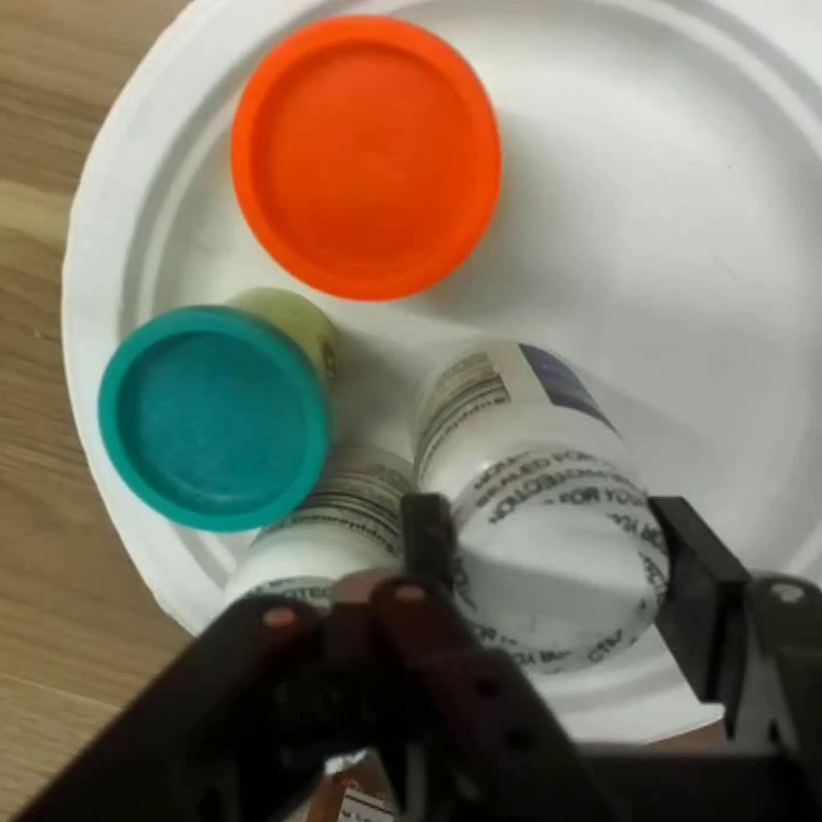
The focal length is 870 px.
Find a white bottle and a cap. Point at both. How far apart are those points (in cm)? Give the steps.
White bottle: pixel (561, 577), depth ~ 15.1 cm
Cap: pixel (367, 146), depth ~ 15.8 cm
Offset in the image plane ~ 8.4 cm
Depth offset = 15.8 - 15.1 = 0.7 cm
Straight-line distance = sqrt(offset in the image plane**2 + depth offset**2) = sqrt(8.4**2 + 0.7**2) = 8.4 cm
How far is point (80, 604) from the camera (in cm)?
27.9
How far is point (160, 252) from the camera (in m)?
0.214
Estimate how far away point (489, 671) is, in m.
0.100
